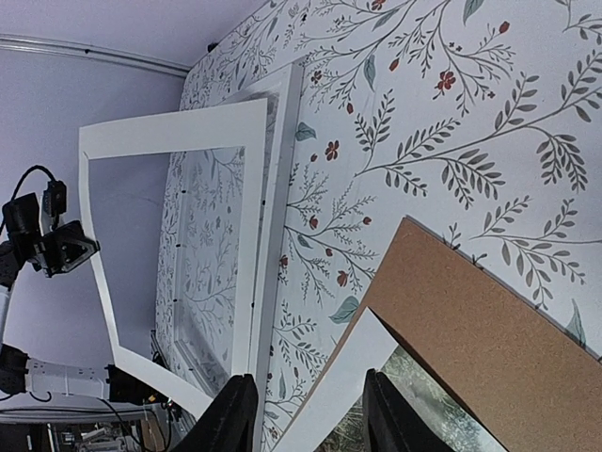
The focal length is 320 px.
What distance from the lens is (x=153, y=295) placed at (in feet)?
2.675

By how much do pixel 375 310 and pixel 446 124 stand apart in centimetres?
12.4

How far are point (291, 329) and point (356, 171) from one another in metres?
0.149

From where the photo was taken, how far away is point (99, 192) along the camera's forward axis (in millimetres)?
694

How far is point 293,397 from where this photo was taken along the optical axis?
0.878 ft

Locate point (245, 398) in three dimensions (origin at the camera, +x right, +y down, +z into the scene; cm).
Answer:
(-1.7, 5.2, 8.5)

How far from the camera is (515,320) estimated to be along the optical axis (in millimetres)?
128

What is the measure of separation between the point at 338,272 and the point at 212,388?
31.4cm

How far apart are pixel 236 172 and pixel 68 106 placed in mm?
588

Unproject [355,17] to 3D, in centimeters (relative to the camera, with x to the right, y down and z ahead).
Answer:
(4.5, -17.9, 23.6)

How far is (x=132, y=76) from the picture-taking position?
2.272ft

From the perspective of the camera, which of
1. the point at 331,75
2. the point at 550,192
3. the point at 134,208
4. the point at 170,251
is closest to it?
the point at 550,192

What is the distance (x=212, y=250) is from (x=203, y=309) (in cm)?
9.6

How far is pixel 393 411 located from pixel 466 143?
0.478 ft

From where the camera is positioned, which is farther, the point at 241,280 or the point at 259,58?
the point at 259,58

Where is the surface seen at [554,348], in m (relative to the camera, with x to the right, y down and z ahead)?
(0.117, 0.058, 0.109)

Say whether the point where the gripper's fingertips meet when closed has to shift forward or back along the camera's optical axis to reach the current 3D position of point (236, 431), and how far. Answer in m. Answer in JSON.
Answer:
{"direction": "back", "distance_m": 0.020}

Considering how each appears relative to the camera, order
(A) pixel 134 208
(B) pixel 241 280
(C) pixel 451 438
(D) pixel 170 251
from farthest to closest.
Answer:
1. (A) pixel 134 208
2. (D) pixel 170 251
3. (B) pixel 241 280
4. (C) pixel 451 438

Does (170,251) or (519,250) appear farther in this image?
(170,251)

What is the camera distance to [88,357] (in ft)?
2.354

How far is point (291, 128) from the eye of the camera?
29.3 cm

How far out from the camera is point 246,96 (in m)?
0.377

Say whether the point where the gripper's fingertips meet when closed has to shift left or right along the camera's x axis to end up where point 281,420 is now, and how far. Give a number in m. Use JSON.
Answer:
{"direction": "left", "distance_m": 0.022}

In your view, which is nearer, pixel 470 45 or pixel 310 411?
pixel 470 45

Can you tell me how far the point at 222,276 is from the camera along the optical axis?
1.339ft

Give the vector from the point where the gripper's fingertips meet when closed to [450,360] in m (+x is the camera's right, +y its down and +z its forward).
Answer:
(0.080, 0.023, 0.061)

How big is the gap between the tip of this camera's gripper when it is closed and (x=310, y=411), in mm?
184
